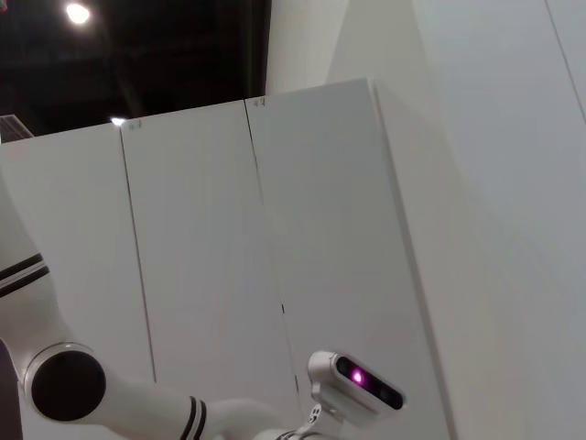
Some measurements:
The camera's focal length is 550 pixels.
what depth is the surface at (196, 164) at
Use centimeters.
141.1 centimeters.
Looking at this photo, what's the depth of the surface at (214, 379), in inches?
51.1 inches.
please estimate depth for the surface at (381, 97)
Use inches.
53.9 inches.
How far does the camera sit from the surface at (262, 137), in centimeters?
141.7 centimeters.
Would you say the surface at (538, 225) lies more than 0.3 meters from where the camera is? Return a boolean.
True
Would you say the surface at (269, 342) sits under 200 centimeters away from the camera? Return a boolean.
True
